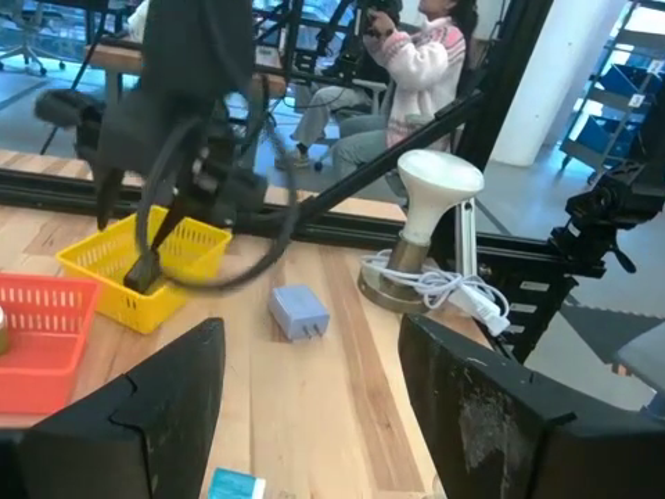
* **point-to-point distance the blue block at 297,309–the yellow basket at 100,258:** 21 cm.
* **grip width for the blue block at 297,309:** 5 cm.
